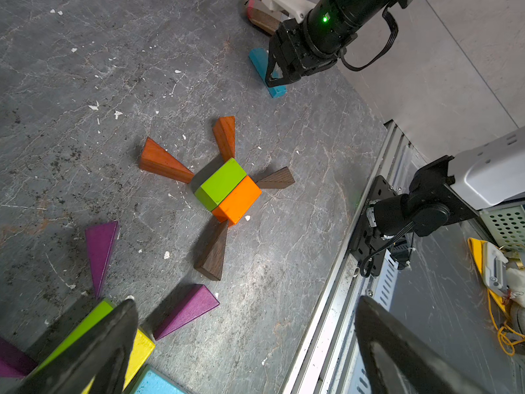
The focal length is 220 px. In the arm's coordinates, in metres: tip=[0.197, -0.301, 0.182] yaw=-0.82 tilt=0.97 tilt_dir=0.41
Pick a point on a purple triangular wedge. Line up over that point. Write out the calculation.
Purple triangular wedge: pixel (200, 301)
Going straight down, the gripper lands at: (181, 302)
Error right in the picture ≈ 0.017 m
Error up in the picture ≈ 0.001 m
Picture right, in the arm's axes = (cos(yaw), sin(yaw)) = (cos(-0.82), sin(-0.82)) = (0.682, -0.731)
Picture up, in the arm's axes = (-sin(yaw), cos(yaw)) = (0.731, 0.682)
Move = error right · picture right + error up · picture up = 0.017 · (0.682, -0.731) + 0.001 · (0.731, 0.682) = (0.012, -0.012) m
Target = tip + move = (0.197, -0.301) + (0.012, -0.012) = (0.209, -0.313) m
Distance to move = √(0.012² + (-0.012)²) = 0.017 m
Lined up before moving (within 0.02 m)? 0.017 < 0.02, so yes
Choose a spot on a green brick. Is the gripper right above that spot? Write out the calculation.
Green brick: pixel (215, 189)
Going straight down, the gripper lands at: (181, 302)
Error right in the picture ≈ 0.024 m
Error up in the picture ≈ 0.113 m
Picture right, in the arm's axes = (cos(yaw), sin(yaw)) = (cos(-0.82), sin(-0.82)) = (0.682, -0.731)
Picture up, in the arm's axes = (-sin(yaw), cos(yaw)) = (0.731, 0.682)
Move = error right · picture right + error up · picture up = 0.024 · (0.682, -0.731) + 0.113 · (0.731, 0.682) = (0.099, 0.060) m
Target = tip + move = (0.197, -0.301) + (0.099, 0.060) = (0.296, -0.241) m
Distance to move = √(0.099² + 0.060²) = 0.116 m
Lined up (within 0.02 m)? 0.116 ≥ 0.02, so no
